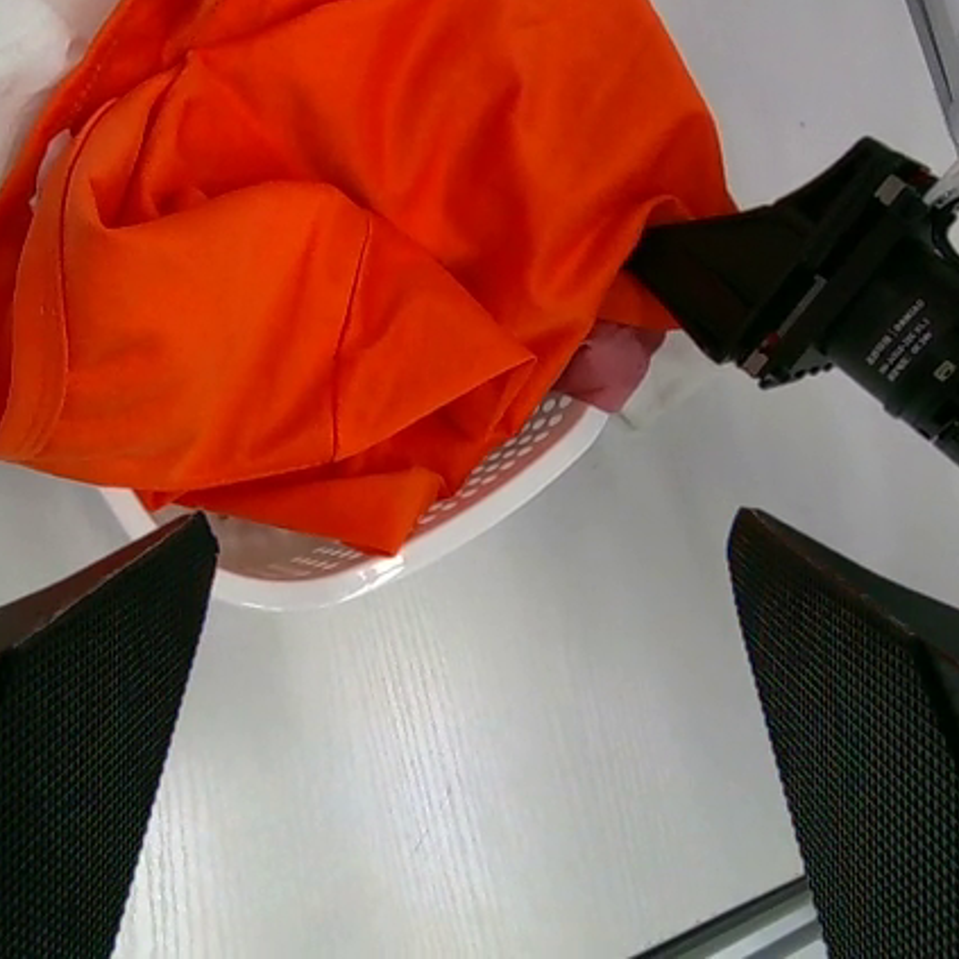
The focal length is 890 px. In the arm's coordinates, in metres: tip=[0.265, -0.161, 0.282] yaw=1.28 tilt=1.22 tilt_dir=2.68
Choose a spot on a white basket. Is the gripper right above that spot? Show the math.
White basket: at (270, 567)
Going straight down, the gripper lands at: (252, 616)
Gap right in the image ≈ 0.008 m
Gap up in the image ≈ 0.019 m
Image right, in the arm's axes = (cos(yaw), sin(yaw)) = (cos(1.28), sin(1.28)) = (0.287, 0.958)
Image up, in the arm's axes = (-sin(yaw), cos(yaw)) = (-0.958, 0.287)
Move = gap right × image right + gap up × image up = 0.008 × (0.287, 0.958) + 0.019 × (-0.958, 0.287) = (-0.016, 0.013) m
Goal = tip + move = (0.265, -0.161) + (-0.016, 0.013) = (0.249, -0.148) m
Length of the move = √((-0.016)² + 0.013²) = 0.021 m
Lined up (within 0.02 m)? 0.021 ≥ 0.02, so no
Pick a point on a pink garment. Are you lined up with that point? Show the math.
Pink garment: at (608, 368)
Going straight down, the gripper lands at: (252, 616)
Gap right in the image ≈ 0.144 m
Gap up in the image ≈ 0.110 m
Image right, in the arm's axes = (cos(yaw), sin(yaw)) = (cos(1.28), sin(1.28)) = (0.287, 0.958)
Image up, in the arm's axes = (-sin(yaw), cos(yaw)) = (-0.958, 0.287)
Move = gap right × image right + gap up × image up = 0.144 × (0.287, 0.958) + 0.110 × (-0.958, 0.287) = (-0.064, 0.170) m
Goal = tip + move = (0.265, -0.161) + (-0.064, 0.170) = (0.201, 0.009) m
Length of the move = √((-0.064)² + 0.170²) = 0.182 m
Lined up (within 0.02 m)? 0.182 ≥ 0.02, so no
